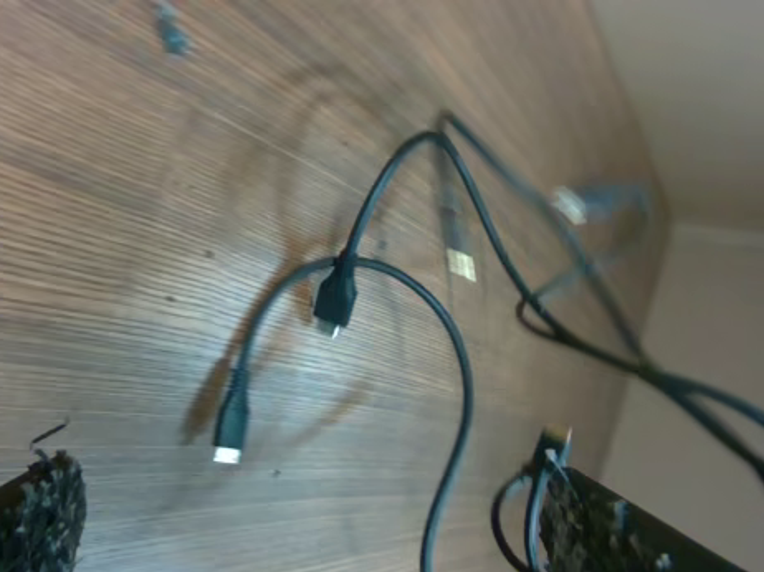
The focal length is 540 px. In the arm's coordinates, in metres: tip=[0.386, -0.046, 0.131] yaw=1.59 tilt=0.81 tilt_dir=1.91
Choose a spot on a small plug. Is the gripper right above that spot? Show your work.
Small plug: pixel (338, 291)
Going straight down, the gripper lands at: (34, 324)
Error right in the image ≈ 0.158 m
Error up in the image ≈ -0.010 m, after correcting for the viewing angle (in raw pixels, the point is above the landing spot)
Image right, in the arm's axes = (cos(yaw), sin(yaw)) = (cos(1.59), sin(1.59)) = (-0.019, 1.000)
Image up, in the arm's axes = (-sin(yaw), cos(yaw)) = (-1.000, -0.019)
Move = error right · image right + error up · image up = 0.158 · (-0.019, 1.000) + (-0.010) · (-1.000, -0.019) = (0.007, 0.158) m
Goal = tip + move = (0.386, -0.046) + (0.007, 0.158) = (0.393, 0.112) m
Length of the move = √(0.007² + 0.158²) = 0.158 m
Lined up (within 0.02 m)? 0.158 ≥ 0.02, so no
